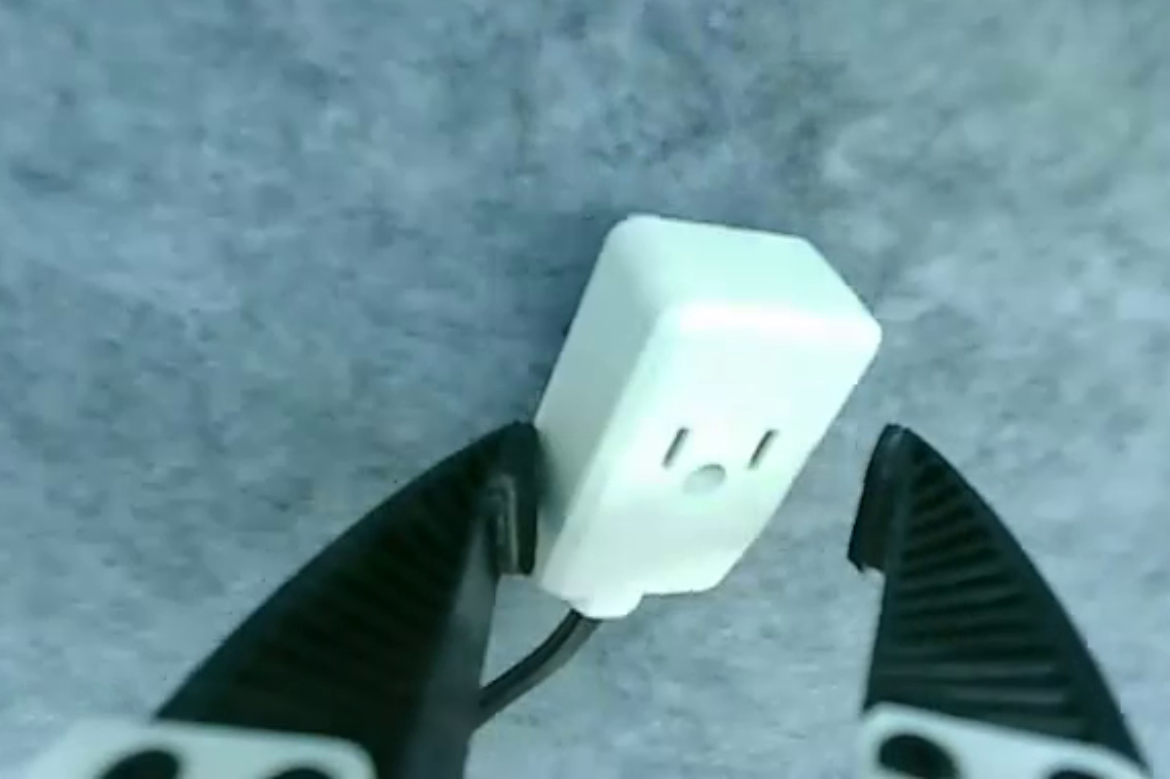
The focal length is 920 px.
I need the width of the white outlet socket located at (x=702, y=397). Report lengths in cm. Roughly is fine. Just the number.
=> 3
